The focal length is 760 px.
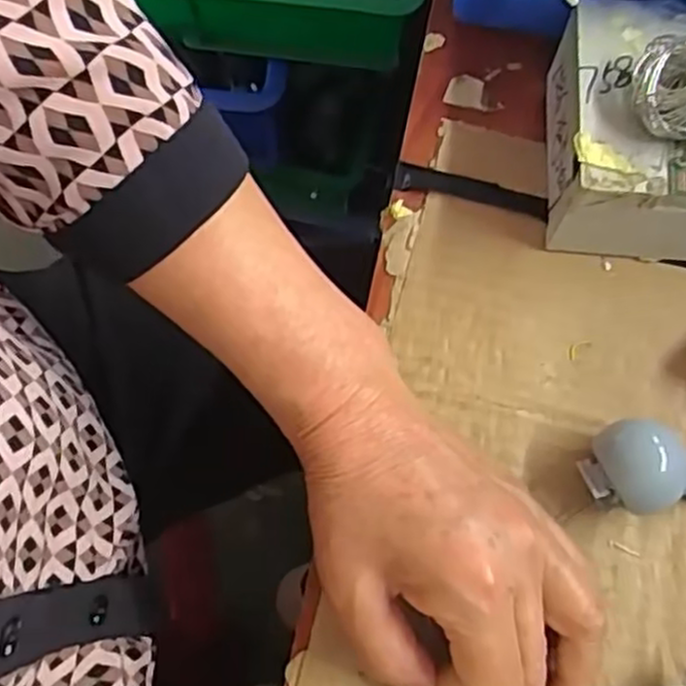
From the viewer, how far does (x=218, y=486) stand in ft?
1.53

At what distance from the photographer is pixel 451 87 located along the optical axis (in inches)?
14.64

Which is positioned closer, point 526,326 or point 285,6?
point 526,326

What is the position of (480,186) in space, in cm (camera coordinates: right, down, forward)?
(6.4, -7.2, 35.2)

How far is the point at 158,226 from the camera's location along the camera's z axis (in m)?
0.25

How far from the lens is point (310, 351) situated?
0.27 meters

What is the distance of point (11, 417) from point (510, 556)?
169 millimetres

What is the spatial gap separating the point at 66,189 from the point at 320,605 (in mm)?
183

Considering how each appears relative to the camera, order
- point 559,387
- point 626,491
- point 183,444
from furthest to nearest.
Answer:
point 183,444 → point 559,387 → point 626,491

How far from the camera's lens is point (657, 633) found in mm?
305

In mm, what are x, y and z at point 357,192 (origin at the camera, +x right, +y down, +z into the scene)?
(14, -148, 749)

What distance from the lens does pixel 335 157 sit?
74.8 centimetres

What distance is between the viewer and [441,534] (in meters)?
0.26

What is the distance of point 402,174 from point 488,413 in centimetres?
12.0

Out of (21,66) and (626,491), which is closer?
(21,66)

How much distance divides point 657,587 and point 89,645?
0.23 metres

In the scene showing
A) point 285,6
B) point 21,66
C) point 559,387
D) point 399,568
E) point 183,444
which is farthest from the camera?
point 285,6

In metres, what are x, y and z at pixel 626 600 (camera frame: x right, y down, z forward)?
(0.115, 0.104, 0.309)

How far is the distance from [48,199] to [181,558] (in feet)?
2.03

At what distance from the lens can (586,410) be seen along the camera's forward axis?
1.076 ft

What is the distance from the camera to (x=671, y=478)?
0.965 ft

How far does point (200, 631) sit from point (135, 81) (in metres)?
0.68

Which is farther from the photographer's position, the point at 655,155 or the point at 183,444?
the point at 183,444
